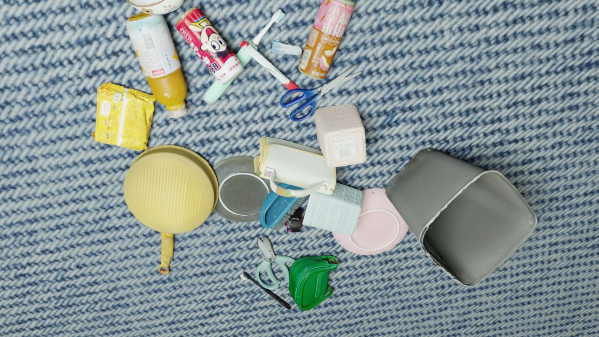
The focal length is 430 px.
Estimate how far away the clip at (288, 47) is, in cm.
80.6
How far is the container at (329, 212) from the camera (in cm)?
93.4
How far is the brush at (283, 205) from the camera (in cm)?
93.5
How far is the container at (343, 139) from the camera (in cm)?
85.4
